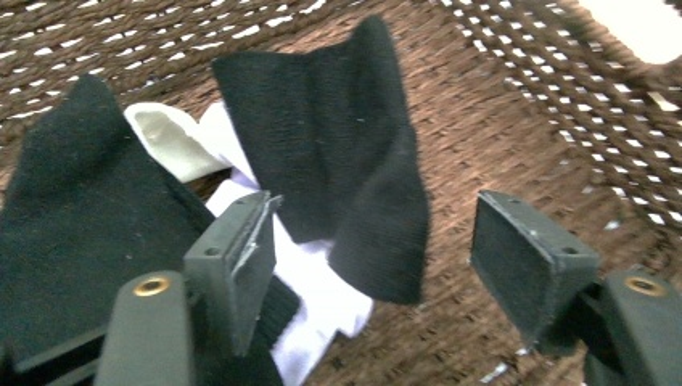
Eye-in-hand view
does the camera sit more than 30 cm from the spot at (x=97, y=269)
no
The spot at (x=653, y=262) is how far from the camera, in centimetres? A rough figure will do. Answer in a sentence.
The camera is 19 cm from the spot at (x=653, y=262).
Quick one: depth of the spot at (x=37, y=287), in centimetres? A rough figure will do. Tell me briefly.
About 11 cm from the camera.
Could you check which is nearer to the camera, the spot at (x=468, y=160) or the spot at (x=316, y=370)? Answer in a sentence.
The spot at (x=316, y=370) is nearer.
